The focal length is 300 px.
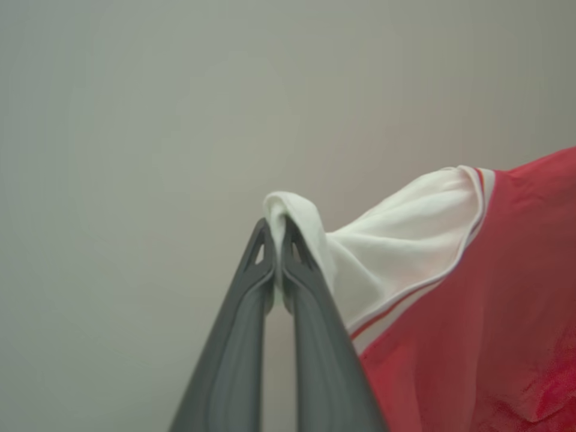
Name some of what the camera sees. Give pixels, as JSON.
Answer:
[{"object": "garment", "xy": [512, 287]}]

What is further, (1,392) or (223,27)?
(1,392)

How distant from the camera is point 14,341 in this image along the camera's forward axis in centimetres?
23.8

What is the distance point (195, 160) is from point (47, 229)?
0.433 feet

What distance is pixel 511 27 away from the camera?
281 millimetres

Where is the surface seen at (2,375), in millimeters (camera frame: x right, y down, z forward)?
(-264, 149, 244)

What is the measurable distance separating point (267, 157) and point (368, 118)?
99 millimetres

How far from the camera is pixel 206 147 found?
0.772 feet

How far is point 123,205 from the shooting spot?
9.05 inches

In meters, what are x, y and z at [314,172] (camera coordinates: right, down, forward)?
(0.023, -0.040, 0.268)

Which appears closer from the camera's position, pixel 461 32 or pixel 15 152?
pixel 15 152

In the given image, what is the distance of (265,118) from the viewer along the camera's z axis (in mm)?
242

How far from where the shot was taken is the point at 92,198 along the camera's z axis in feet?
0.728

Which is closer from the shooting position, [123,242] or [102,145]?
[102,145]

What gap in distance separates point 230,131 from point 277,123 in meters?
0.040

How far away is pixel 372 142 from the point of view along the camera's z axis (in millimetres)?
276

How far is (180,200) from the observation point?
242 mm

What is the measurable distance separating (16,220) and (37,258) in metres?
0.035
